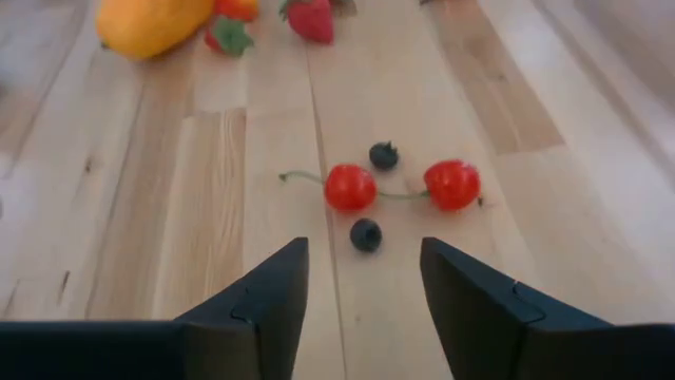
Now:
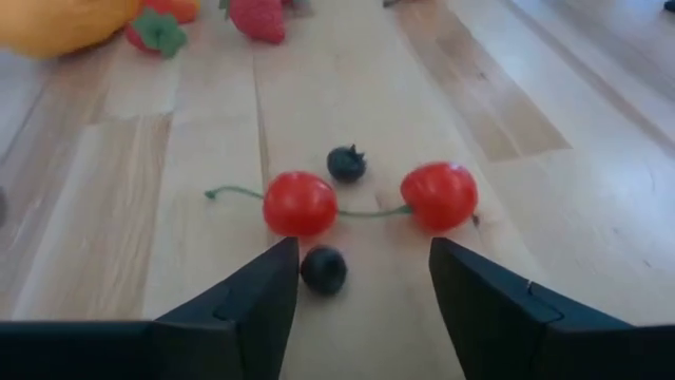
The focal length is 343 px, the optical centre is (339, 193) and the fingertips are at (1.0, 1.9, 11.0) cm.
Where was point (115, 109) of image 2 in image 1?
[202, 104]
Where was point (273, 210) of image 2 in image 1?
[331, 193]
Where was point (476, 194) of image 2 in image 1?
[479, 185]
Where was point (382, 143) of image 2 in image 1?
[412, 136]
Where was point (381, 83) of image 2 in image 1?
[413, 83]
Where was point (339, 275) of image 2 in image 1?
[376, 238]
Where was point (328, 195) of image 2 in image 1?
[370, 182]
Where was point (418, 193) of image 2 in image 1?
[435, 183]
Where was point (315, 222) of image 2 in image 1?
[361, 201]
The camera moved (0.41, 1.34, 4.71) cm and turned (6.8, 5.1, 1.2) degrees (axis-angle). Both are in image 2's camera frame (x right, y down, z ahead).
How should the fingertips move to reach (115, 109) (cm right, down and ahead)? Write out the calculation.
Same point in image 1: (202, 104)
Lens distortion: small
Corrected for the turn = (202, 104) rotated by (-6.8, -5.1, -1.2) degrees = (167, 147)
Parallax in x = 167 − 115 = 52 px
Pixels from centre = 167 − 339 = -172 px
Depth = (focal length × move right − pixels from centre × move ahead) / parallax = (343 × 0.41 − (-172) × 4.71) / 52 = (140.63 − (-810.12)) / 52 = 950.75 / 52 = 18.3 cm
Right of the camera ≈ -12.1 cm
Down from the camera ≈ -4.6 cm
From the fingertips = (right, down, depth) − fingertips = (-12.1, -4.6, 18.3) − (1.0, 1.9, 11.0) = (-13.1, -6.5, 7.3) cm
Between the fingers? no
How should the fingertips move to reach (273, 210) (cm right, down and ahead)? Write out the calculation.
Same point in image 1: (331, 193)
Lens distortion: small
Corrected for the turn = (331, 193) rotated by (-6.8, -5.1, -1.2) degrees = (301, 235)
Parallax in x = 301 − 273 = 28 px
Pixels from centre = 301 − 339 = -38 px
Depth = (focal length × move right − pixels from centre × move ahead) / parallax = (343 × 0.41 − (-38) × 4.71) / 28 = (140.63 − (-178.98)) / 28 = 319.61 / 28 = 11.4 cm
Right of the camera = (x − centre x) × depth / focal length = (273 − 339) × 11.4 / 343 = -2.2 cm
Down from the camera = (y − centre y) × depth / focal length = (210 − 193) × 11.4 / 343 = 0.6 cm
From the fingertips = (right, down, depth) − fingertips = (-2.2, 0.6, 11.4) − (1.0, 1.9, 11.0) = (-3.2, -1.3, 0.4) cm
Between the fingers? maybe
